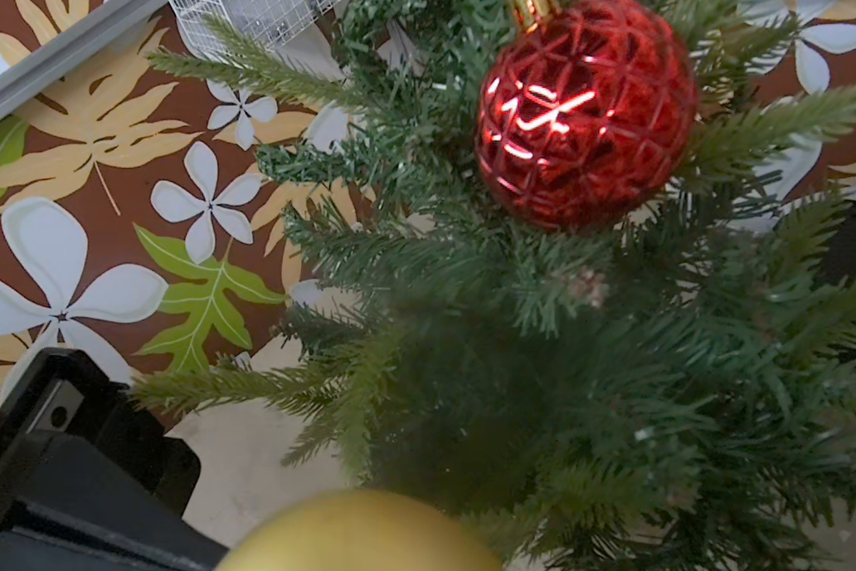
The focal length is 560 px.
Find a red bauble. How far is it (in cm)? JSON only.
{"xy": [590, 91], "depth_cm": 13.0}
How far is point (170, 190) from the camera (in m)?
0.721
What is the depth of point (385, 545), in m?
0.076
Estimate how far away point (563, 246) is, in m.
0.154
